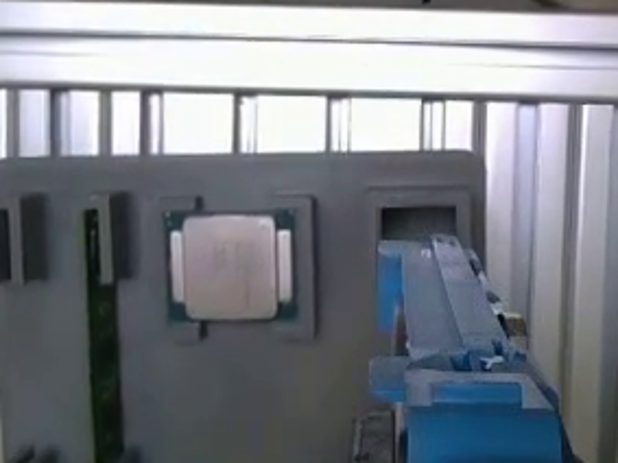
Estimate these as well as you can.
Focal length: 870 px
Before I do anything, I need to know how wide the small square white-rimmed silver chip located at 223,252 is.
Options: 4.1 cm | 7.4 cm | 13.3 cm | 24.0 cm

4.1 cm

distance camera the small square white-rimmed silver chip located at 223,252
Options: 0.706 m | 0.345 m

0.345 m

